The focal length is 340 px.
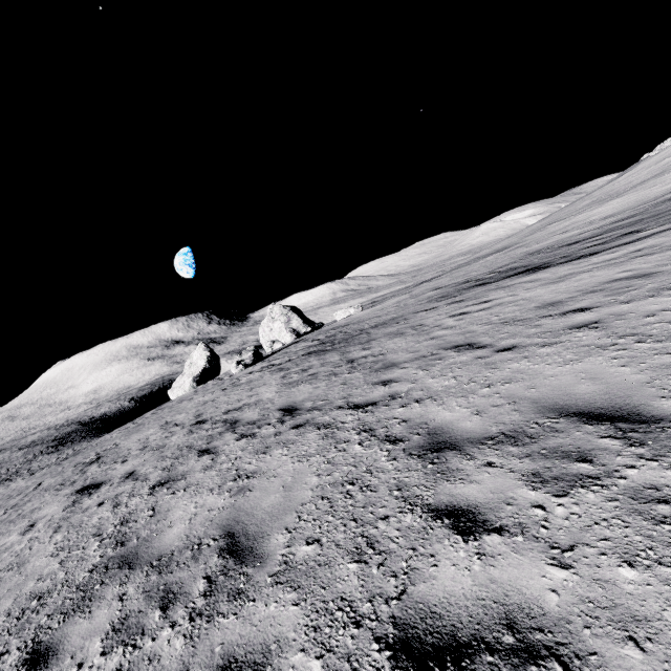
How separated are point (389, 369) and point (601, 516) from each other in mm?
5403

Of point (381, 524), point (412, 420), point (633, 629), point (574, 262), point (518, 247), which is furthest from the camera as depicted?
point (518, 247)

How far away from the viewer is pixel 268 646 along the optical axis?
2420mm

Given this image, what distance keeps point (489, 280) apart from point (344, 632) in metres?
15.6

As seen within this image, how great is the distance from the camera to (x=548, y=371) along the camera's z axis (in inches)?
189

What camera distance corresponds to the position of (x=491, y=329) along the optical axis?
25.6 feet

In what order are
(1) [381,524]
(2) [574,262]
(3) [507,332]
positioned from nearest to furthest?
(1) [381,524], (3) [507,332], (2) [574,262]

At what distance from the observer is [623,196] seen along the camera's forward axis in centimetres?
2586

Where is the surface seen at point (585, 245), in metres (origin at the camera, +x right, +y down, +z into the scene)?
(10.36, -3.71, 13.90)

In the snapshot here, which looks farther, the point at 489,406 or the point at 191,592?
the point at 489,406

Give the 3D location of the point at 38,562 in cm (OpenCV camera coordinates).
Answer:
(-453, 346, 511)

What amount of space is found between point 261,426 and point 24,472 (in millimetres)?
93691

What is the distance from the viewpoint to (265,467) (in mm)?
5223

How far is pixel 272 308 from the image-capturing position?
43.4 metres

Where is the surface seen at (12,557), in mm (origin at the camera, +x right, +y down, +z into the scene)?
(-5566, 3816, 5773)

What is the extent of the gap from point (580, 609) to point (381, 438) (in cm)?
289

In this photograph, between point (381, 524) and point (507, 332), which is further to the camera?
point (507, 332)

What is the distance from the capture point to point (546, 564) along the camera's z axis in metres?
2.26

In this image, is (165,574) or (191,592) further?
(165,574)

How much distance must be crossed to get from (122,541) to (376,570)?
4.08m

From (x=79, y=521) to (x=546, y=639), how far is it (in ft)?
24.2

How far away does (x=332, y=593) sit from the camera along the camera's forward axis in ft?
8.66

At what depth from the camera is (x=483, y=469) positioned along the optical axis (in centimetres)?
337
